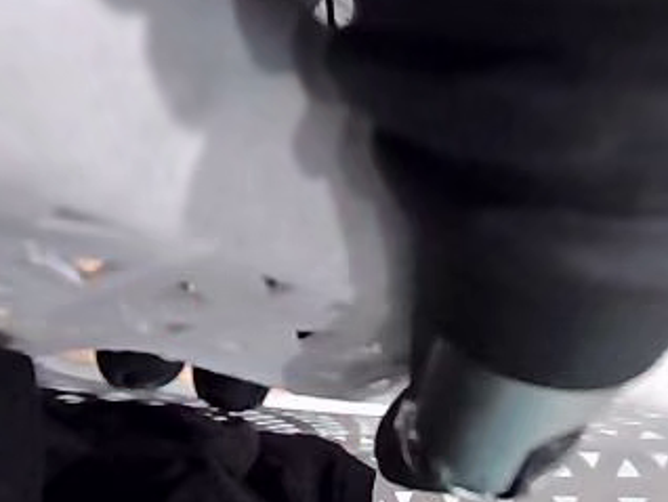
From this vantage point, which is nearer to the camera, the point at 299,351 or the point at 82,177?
the point at 82,177

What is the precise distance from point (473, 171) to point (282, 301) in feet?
0.091

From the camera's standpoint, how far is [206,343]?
0.088 meters

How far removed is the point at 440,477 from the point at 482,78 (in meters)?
0.058

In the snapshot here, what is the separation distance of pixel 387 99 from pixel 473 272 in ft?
0.066

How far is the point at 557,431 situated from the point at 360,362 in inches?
1.07

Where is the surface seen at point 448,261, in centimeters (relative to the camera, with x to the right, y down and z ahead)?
(1.1, 0.1, 6.8)

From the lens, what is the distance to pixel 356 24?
5.8cm

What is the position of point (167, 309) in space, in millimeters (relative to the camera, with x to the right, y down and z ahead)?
(-21, 8, 79)

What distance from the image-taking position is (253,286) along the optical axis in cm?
7.3

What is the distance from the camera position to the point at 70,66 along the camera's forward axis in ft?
0.174

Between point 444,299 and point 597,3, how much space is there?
0.110 feet

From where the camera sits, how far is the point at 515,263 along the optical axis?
0.064 m

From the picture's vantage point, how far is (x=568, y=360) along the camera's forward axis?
0.238 ft

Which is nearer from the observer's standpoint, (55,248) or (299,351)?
(55,248)

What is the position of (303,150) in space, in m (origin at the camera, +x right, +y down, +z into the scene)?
(-0.003, -0.010, 0.066)

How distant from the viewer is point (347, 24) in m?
0.060

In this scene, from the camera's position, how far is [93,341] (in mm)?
86

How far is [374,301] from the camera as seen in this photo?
0.079 meters
